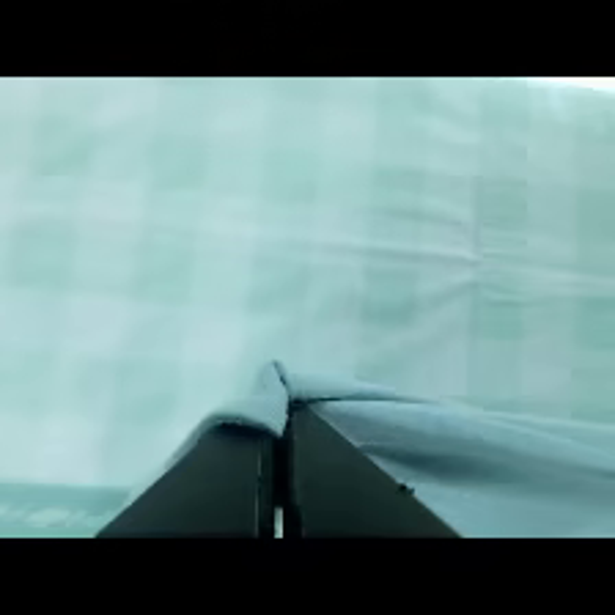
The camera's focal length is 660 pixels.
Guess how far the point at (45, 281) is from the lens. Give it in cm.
43.0

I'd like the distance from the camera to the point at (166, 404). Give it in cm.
42.7

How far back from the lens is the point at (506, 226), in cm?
47.6

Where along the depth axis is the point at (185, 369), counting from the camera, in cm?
43.3

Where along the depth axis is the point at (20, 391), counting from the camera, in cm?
41.8

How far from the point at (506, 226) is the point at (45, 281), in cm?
32.2

